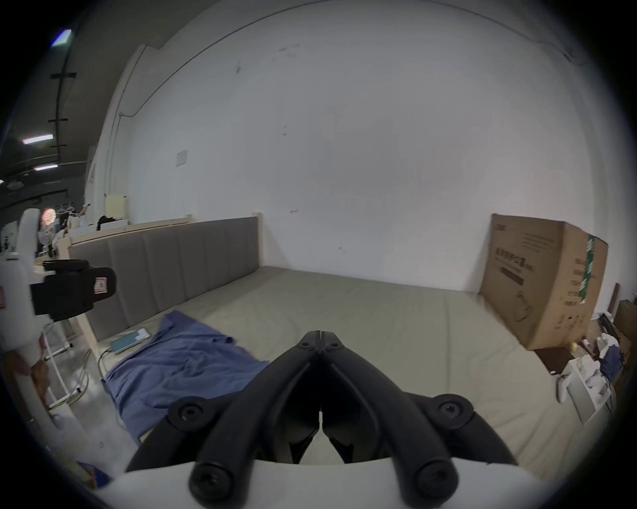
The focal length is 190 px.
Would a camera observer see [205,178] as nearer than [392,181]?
No

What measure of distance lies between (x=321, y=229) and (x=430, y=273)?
0.72m

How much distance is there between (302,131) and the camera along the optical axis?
1.06 m

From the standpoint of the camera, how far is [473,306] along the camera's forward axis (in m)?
0.73

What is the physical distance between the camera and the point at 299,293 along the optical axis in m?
0.90

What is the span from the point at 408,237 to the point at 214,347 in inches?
41.44

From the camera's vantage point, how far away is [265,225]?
4.221ft

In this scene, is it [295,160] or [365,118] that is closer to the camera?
[365,118]

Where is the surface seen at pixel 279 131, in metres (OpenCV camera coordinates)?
(-0.270, -0.851, 1.103)

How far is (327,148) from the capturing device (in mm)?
1038

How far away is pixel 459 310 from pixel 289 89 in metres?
1.72

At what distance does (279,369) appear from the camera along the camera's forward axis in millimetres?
70

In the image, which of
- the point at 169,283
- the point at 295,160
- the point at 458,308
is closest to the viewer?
the point at 169,283

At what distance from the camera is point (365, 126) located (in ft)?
3.06

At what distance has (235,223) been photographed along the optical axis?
103.3 cm

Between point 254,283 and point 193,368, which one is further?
point 254,283

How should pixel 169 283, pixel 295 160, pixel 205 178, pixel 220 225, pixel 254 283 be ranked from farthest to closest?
pixel 205 178
pixel 295 160
pixel 254 283
pixel 220 225
pixel 169 283

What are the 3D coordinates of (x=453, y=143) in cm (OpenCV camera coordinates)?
(78.0, -64.4, 78.5)

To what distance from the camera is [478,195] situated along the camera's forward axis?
2.629ft

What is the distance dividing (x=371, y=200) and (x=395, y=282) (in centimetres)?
50.6

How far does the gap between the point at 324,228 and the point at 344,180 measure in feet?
1.04

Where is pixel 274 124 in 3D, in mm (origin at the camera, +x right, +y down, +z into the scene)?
(-306, -918, 1100)

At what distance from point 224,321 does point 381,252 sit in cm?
89.0
